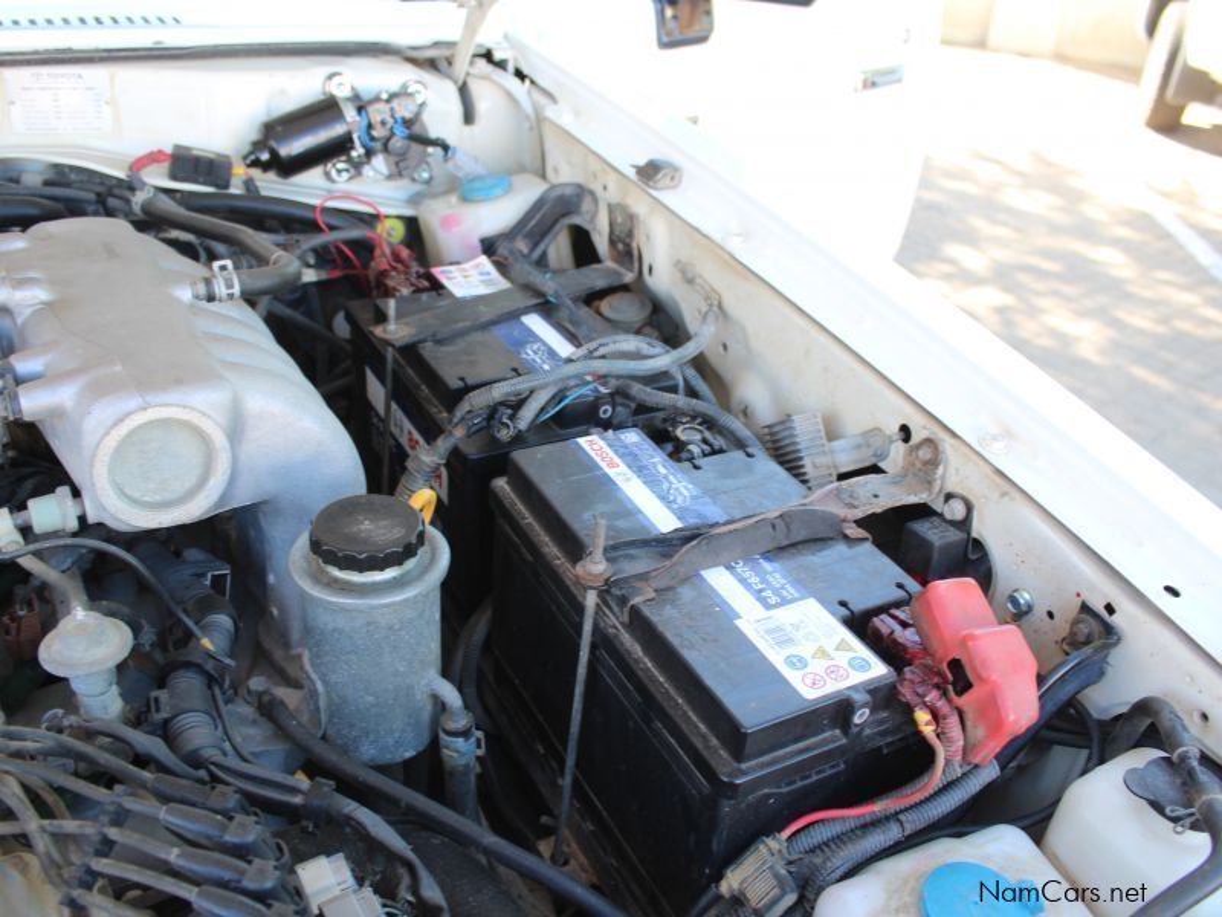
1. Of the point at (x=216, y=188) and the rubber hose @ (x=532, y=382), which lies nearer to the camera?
rubber hose @ (x=532, y=382)
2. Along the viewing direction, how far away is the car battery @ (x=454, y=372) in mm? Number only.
1165
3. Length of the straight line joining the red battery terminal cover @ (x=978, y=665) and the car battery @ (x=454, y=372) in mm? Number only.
442
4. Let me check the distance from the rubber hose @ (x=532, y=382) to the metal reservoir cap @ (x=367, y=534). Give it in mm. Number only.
213
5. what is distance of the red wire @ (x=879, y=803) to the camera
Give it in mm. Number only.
899
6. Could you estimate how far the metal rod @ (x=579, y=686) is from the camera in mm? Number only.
970
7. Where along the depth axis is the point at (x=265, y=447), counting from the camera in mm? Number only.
999
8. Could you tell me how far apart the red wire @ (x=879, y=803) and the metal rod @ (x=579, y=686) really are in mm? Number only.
181
